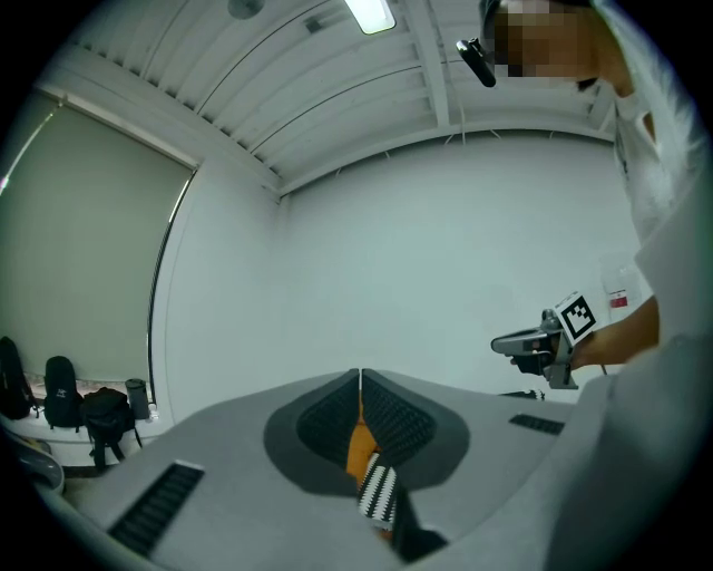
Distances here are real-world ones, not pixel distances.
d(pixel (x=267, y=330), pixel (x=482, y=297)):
180.2 centimetres
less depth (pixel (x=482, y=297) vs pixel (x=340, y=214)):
Pixel (x=482, y=297)
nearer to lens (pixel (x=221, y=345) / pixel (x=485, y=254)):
Pixel (x=485, y=254)
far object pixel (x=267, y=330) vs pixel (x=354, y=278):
Pixel (x=267, y=330)
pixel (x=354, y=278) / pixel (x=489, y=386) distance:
115.6 centimetres
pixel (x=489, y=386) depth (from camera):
75.3 centimetres
